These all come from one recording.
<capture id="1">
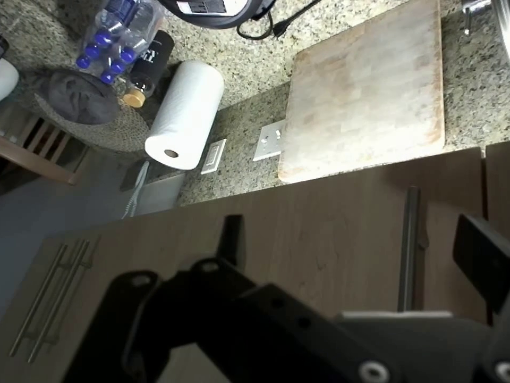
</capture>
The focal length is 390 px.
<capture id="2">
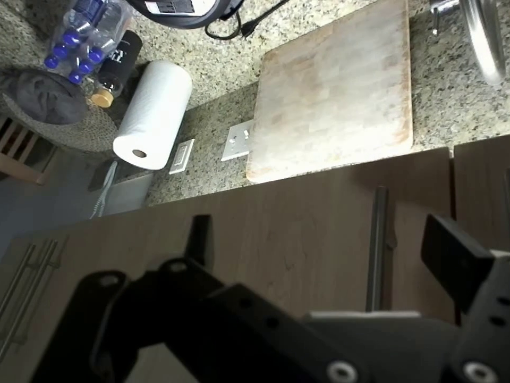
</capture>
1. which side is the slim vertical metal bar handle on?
left
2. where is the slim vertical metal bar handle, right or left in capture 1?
left
